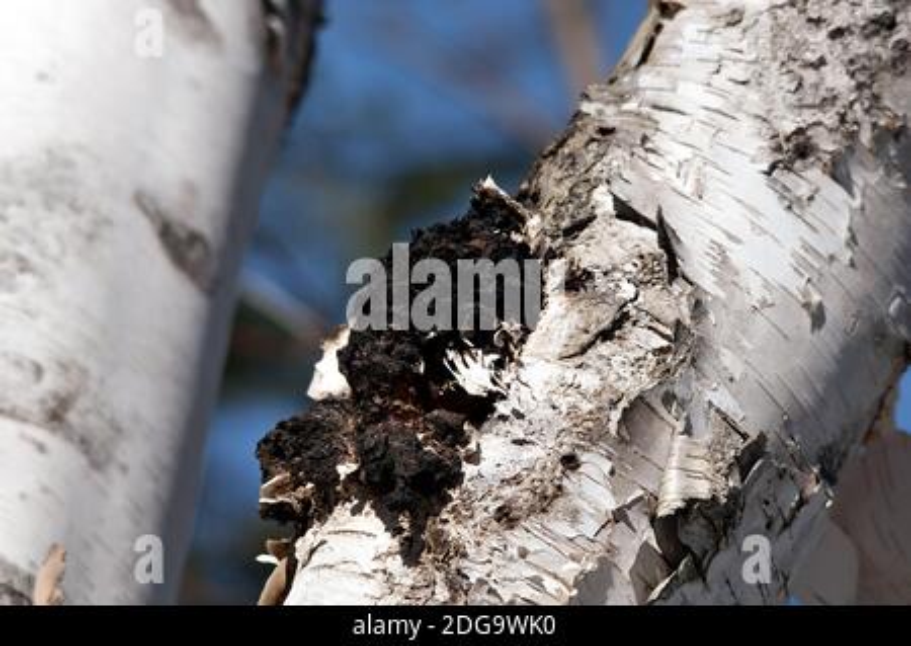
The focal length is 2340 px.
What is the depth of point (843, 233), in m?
1.526
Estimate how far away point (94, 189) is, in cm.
173.9
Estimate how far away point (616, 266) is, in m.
1.485
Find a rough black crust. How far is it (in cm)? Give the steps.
Position in the image: (399, 404)
Endpoints: (306, 529), (513, 205)
Size in pixels = sqrt((513 - 306)^2 + (529 - 205)^2) = 384 px
Real size: about 24.0 cm
Depth = focal length * real size / size in pixels = 2340 * 24.0 / 384 = 146.2 cm
